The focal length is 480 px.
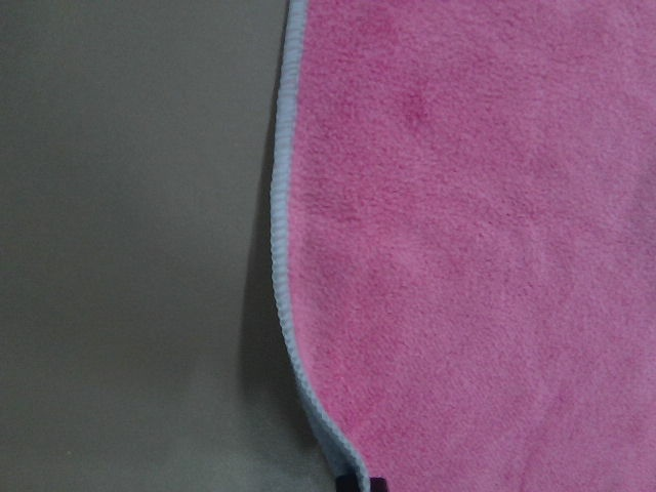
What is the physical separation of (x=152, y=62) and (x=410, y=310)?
12.4 centimetres

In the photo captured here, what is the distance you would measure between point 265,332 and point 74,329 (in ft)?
0.199

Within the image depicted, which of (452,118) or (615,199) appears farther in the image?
(615,199)

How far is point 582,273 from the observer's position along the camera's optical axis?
0.206 meters

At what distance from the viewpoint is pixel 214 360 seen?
0.532 feet

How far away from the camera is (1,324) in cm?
14.2

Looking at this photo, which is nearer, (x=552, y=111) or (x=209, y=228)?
(x=209, y=228)

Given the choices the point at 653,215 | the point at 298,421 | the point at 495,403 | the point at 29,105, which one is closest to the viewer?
the point at 29,105

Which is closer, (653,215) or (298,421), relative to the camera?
(298,421)

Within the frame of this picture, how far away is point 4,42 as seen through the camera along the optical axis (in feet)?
0.454

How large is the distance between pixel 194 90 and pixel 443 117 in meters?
0.091

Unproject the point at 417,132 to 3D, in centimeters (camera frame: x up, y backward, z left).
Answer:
(4.3, -17.8, -3.4)

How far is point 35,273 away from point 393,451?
139 millimetres

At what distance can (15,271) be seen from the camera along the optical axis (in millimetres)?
143

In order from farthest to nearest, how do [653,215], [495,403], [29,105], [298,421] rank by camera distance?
[653,215] > [495,403] > [298,421] > [29,105]

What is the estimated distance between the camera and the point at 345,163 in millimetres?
170

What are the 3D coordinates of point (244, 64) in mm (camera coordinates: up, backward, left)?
(62, -160, 28)

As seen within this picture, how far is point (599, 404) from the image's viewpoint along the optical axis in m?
0.213

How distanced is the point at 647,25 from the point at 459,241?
0.139 m

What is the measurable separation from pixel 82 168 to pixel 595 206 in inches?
7.92

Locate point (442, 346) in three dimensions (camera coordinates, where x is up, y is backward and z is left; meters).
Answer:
(-0.039, -0.186, -0.045)

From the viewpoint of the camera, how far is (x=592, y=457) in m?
0.214

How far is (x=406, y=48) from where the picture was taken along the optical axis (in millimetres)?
175
